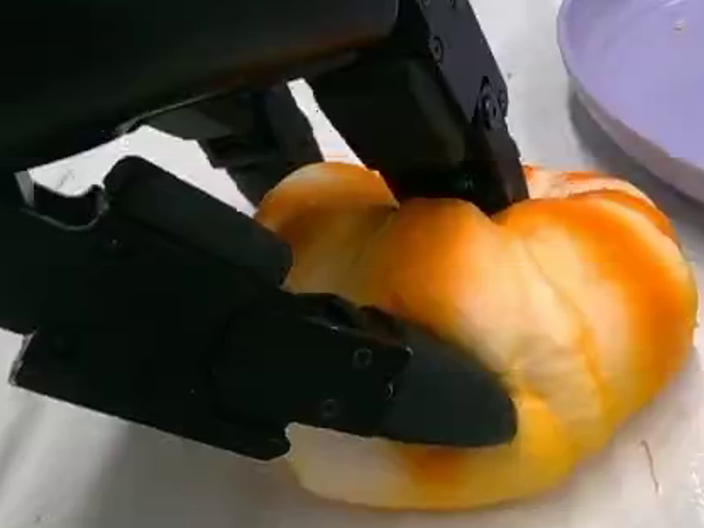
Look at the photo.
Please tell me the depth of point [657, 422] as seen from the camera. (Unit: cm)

15.0 cm

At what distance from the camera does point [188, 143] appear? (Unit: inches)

10.4 in

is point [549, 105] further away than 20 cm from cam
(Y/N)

Y

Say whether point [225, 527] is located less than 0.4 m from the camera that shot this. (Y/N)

Y

